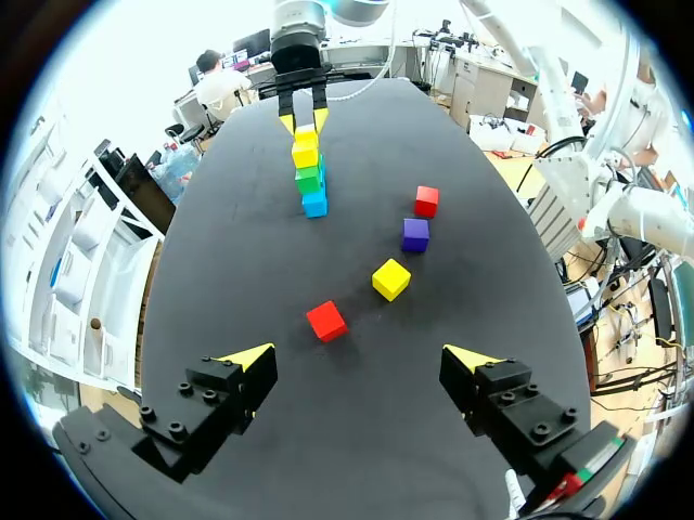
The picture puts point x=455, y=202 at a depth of 12.8 inches.
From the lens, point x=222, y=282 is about 11.2 inches away.
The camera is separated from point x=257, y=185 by 14.9 inches.
